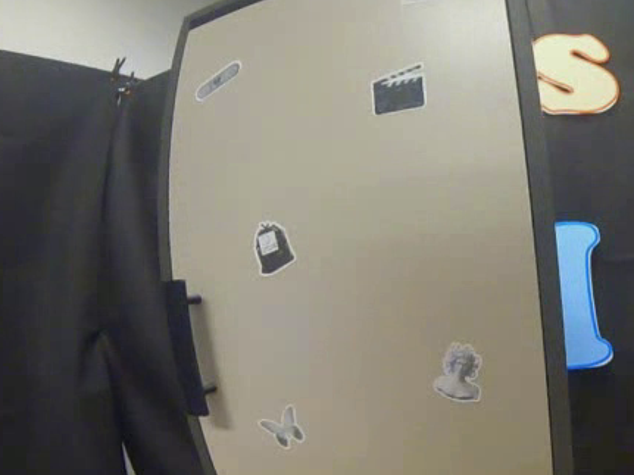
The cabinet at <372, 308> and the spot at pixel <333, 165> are 136 mm apart.
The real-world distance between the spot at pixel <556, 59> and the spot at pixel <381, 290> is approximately 767 mm.
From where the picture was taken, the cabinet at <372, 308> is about 362 mm away.
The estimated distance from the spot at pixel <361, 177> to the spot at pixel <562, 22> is 793 mm.
